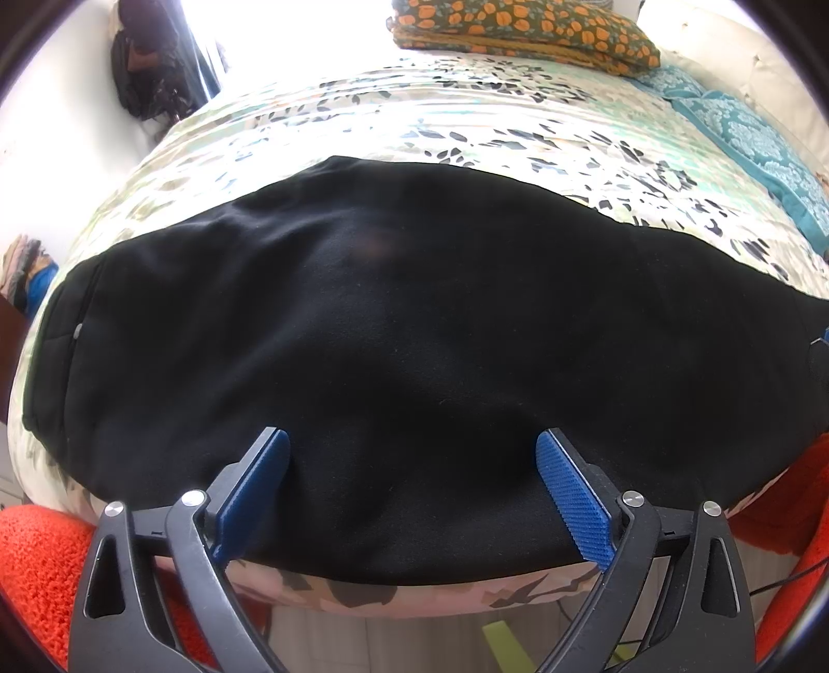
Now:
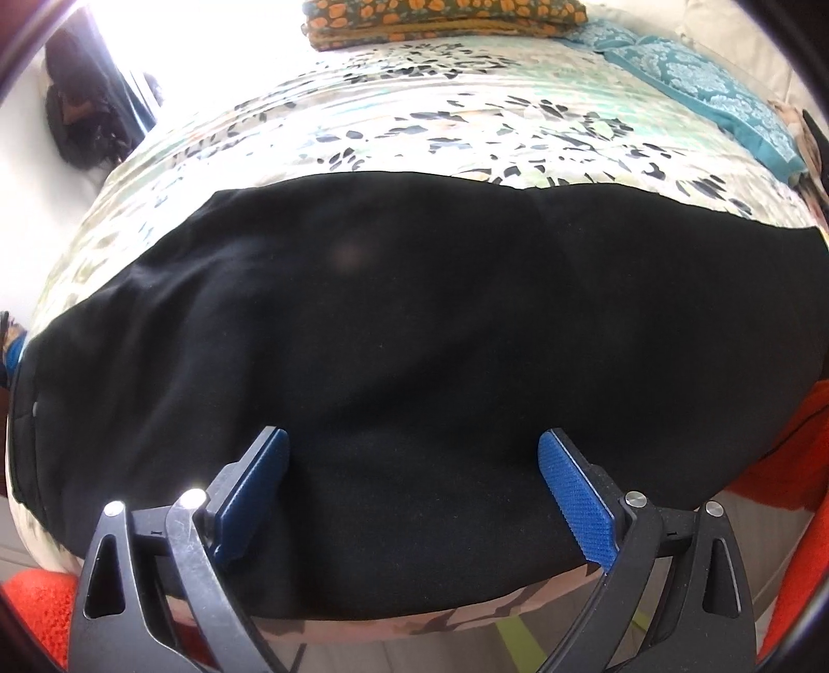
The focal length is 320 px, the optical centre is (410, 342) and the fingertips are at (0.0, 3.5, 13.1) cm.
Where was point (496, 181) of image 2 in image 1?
[595, 210]
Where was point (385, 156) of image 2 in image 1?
[493, 163]
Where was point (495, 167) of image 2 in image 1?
[591, 198]
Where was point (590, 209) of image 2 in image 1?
[672, 250]
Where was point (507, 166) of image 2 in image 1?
[600, 198]
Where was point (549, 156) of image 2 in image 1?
[632, 196]
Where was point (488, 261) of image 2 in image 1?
[599, 276]
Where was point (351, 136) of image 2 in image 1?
[455, 137]
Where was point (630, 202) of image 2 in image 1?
[700, 251]
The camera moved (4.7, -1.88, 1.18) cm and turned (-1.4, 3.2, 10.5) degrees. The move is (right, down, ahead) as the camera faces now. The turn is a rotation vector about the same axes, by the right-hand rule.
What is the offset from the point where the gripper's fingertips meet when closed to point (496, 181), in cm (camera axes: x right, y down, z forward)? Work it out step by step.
Match in image 1: (595, 210)
Lens distortion: too large to triangulate
Depth by eye: about 18.7 cm
Right of the camera: about 5.6 cm
Down from the camera: about -10.6 cm
Offset = (right, down, depth) - fingertips = (5.6, -10.6, 18.7) - (0.0, 3.5, 13.1) = (5.6, -14.1, 5.6) cm
If I closed now, would that point be between the fingertips? no
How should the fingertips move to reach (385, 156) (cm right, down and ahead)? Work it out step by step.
Match in image 1: (493, 163)
Lens distortion: too large to triangulate
Depth by eye: about 22.4 cm
Right of the camera: about -2.0 cm
Down from the camera: about -14.9 cm
Offset = (right, down, depth) - fingertips = (-2.0, -14.9, 22.4) - (0.0, 3.5, 13.1) = (-2.0, -18.4, 9.3) cm
If I closed now, would that point be between the fingertips? no
